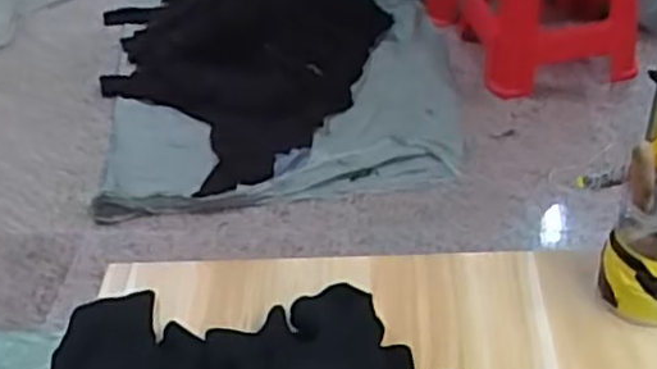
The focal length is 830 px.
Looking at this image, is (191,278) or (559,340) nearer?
(559,340)

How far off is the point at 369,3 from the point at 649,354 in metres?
2.060

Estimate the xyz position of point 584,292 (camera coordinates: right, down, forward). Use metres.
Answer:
(0.230, 0.097, 0.733)

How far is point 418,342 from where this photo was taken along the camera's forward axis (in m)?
0.687

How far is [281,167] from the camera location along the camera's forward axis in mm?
2057

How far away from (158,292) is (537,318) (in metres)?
0.348

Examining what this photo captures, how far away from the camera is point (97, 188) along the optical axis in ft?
6.865

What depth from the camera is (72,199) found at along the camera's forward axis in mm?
2089

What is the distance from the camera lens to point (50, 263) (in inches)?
75.59

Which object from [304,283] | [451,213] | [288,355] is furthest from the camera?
[451,213]

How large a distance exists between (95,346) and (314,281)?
0.202 meters

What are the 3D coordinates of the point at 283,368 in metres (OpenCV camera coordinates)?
(-0.033, 0.136, 0.612)

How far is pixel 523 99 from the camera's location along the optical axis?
223.9 cm

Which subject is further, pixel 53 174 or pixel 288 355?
pixel 53 174

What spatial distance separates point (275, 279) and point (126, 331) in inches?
5.59

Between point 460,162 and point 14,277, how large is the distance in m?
1.079

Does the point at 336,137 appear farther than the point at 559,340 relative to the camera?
Yes

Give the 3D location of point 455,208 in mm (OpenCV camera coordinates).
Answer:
(300, 56, 1948)

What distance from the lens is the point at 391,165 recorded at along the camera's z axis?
203.5cm

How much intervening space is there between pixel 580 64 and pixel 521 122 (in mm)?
289

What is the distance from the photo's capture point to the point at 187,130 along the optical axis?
2.265 metres

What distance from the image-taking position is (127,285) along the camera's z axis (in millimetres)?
784

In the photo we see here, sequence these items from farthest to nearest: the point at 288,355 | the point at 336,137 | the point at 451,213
1. the point at 336,137
2. the point at 451,213
3. the point at 288,355
